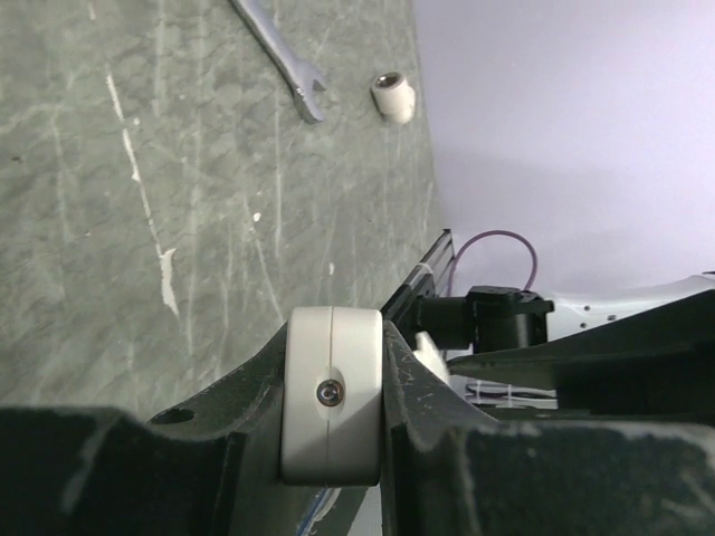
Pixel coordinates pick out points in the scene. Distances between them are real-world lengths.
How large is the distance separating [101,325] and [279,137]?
0.185 meters

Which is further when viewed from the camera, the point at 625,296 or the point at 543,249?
the point at 543,249

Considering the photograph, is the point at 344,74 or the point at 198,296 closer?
the point at 198,296

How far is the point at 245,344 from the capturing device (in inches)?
11.09

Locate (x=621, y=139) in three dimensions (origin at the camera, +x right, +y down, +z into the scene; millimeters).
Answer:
(374, -183, 673)

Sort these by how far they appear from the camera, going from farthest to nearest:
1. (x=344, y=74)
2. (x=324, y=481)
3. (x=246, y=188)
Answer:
(x=344, y=74)
(x=246, y=188)
(x=324, y=481)

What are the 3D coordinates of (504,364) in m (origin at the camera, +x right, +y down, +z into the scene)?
(0.068, 0.045, 0.221)

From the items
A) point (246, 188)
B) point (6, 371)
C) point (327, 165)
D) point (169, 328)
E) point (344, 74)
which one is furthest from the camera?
point (344, 74)

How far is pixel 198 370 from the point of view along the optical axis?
244mm

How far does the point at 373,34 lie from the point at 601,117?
36.0 centimetres

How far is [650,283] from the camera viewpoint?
0.718m

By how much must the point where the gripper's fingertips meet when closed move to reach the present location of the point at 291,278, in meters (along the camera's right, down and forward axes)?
(-0.042, -0.011, 0.183)

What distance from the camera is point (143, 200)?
21.9cm

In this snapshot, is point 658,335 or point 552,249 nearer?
point 658,335

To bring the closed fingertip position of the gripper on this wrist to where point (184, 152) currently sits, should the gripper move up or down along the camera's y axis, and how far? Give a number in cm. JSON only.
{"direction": "up", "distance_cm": 7.7}

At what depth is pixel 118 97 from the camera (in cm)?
21.0

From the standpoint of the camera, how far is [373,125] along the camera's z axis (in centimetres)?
51.2

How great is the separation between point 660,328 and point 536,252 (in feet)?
1.939

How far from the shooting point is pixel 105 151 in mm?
201

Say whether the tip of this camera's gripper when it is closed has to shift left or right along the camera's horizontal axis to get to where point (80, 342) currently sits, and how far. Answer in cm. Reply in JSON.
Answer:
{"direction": "left", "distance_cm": 10.2}

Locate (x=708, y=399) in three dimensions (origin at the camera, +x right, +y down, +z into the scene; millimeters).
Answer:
(146, 55, 196)

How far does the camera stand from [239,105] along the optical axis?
29.1 cm

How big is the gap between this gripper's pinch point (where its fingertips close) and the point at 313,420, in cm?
5.3

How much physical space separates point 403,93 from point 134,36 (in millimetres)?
335

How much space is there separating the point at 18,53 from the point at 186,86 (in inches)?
3.36

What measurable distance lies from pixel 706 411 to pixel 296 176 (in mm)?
275

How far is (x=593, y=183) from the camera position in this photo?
70.5 centimetres
